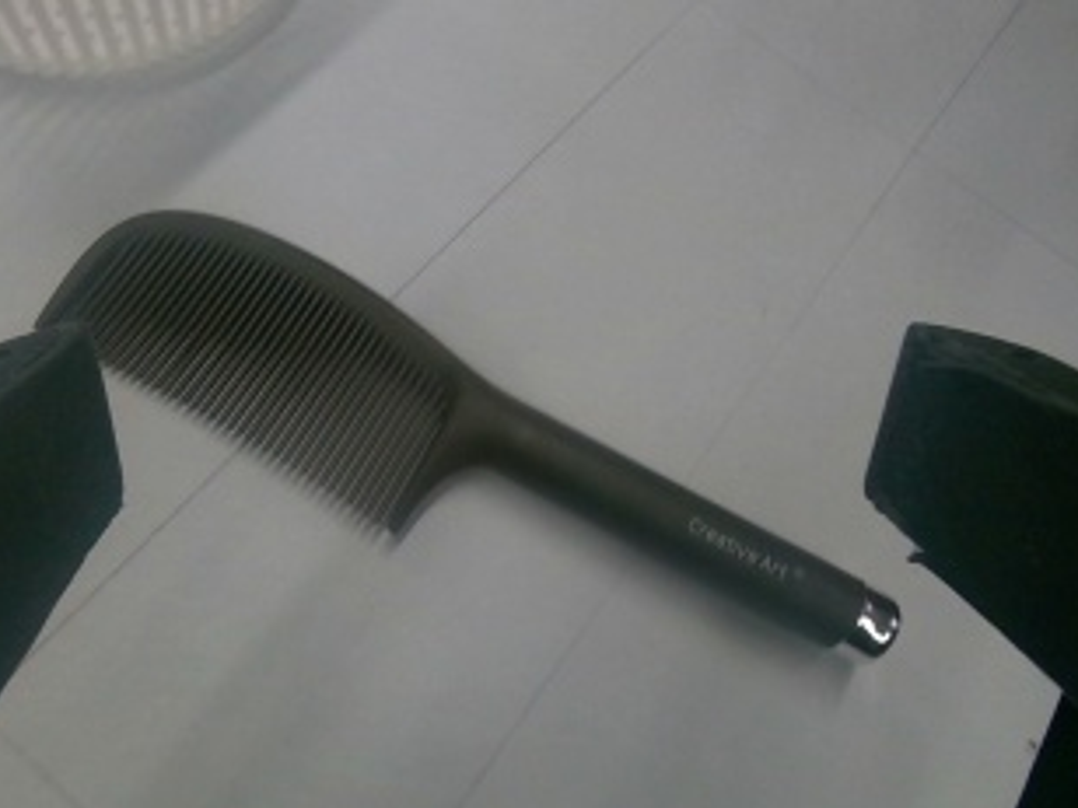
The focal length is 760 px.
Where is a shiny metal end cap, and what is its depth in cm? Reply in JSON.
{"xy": [873, 634], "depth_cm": 17.2}
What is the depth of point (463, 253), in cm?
21.5
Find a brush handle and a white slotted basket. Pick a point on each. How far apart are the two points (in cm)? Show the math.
Brush handle: at (565, 463), depth ≈ 18.1 cm
White slotted basket: at (64, 40), depth ≈ 19.7 cm
Difference in the image plane ≈ 16.9 cm
Depth difference = 19.7 − 18.1 = 1.6 cm
Total distance = √(difference in the image plane² + depth difference²) = √(16.9² + 1.6²) = 17.0 cm
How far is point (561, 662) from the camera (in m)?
0.179
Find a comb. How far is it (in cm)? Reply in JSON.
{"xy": [225, 320], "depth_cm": 19.4}
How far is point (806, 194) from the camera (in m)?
0.242
